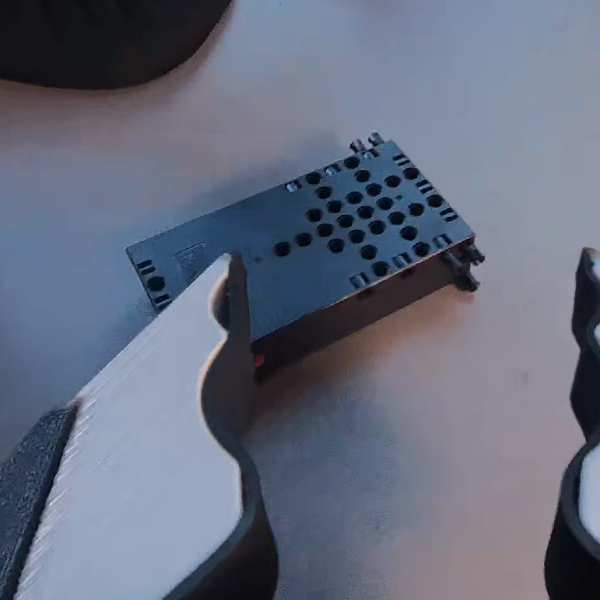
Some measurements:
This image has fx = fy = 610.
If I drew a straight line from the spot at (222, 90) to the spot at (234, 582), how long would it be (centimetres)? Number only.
26.5
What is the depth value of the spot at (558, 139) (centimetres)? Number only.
25.6
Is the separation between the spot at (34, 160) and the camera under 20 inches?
yes
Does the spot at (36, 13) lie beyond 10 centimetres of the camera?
yes
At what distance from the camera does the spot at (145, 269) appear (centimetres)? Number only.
21.6
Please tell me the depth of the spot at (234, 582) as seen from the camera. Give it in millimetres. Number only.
71
